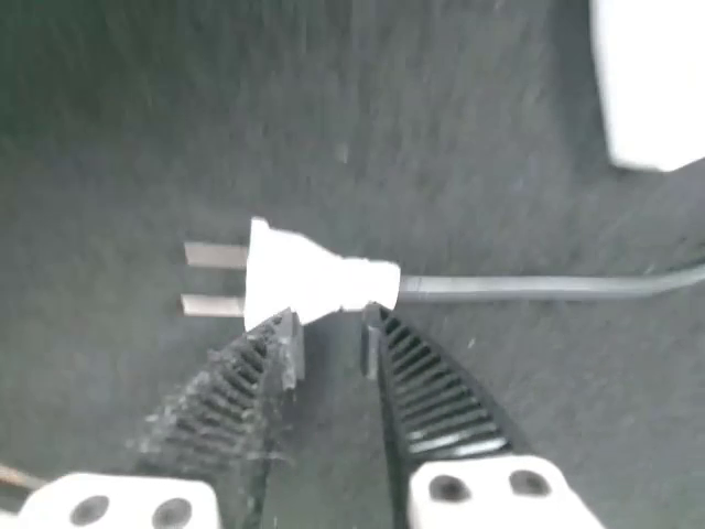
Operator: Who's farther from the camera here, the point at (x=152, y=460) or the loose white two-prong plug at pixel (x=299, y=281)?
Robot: loose white two-prong plug at pixel (x=299, y=281)
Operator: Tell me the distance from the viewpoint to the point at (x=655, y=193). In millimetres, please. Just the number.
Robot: 141
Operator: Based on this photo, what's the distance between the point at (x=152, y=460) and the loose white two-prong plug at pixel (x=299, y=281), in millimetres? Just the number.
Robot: 54
